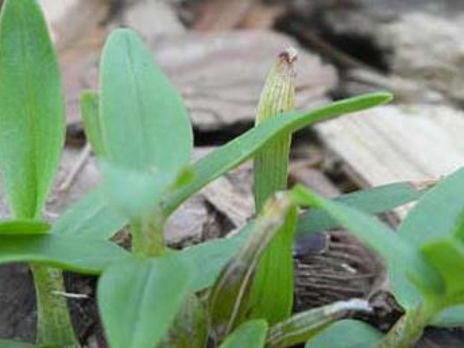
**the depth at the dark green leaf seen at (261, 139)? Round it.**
0.24 metres

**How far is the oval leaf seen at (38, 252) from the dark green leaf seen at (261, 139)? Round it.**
0.04 metres

